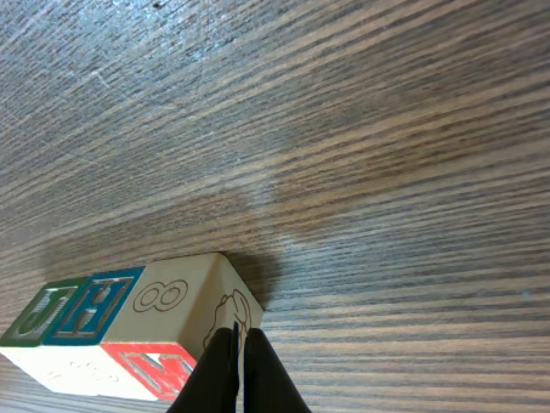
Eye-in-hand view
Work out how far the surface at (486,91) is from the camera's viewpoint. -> 0.069 metres
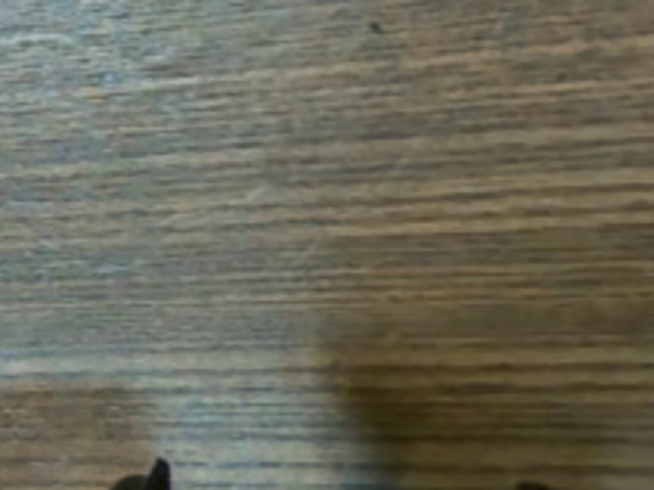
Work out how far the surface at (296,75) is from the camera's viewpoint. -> 0.106 metres
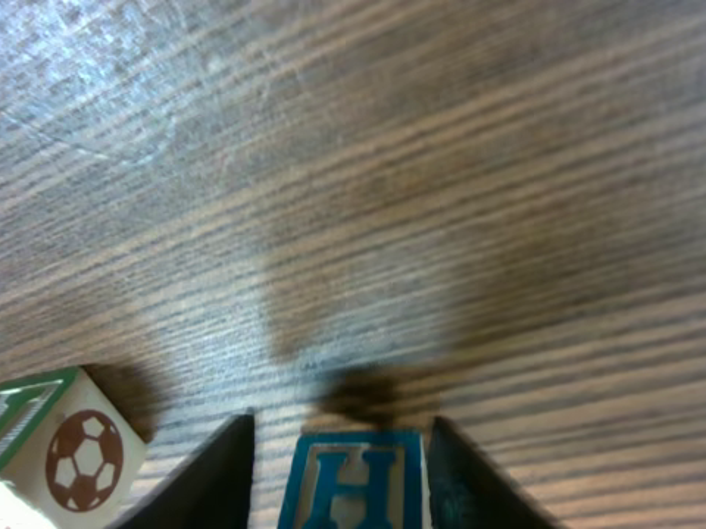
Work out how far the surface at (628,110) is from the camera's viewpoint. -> 0.071 metres
